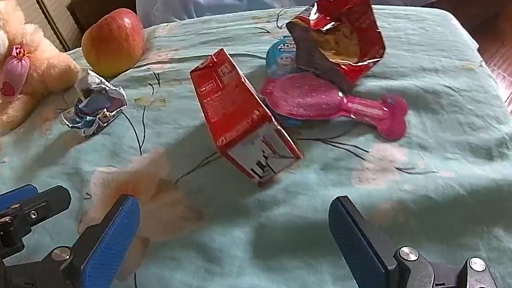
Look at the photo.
The real width of the red carton located at (244, 132) is roughly 3 centimeters.
Measured in 3D, the distance from the pink hairbrush located at (298, 96) to the torn red snack bag located at (338, 39) is 6 centimeters.
Going straight from the teddy bear located at (25, 66) to the red carton located at (244, 132) covers 39 centimeters.
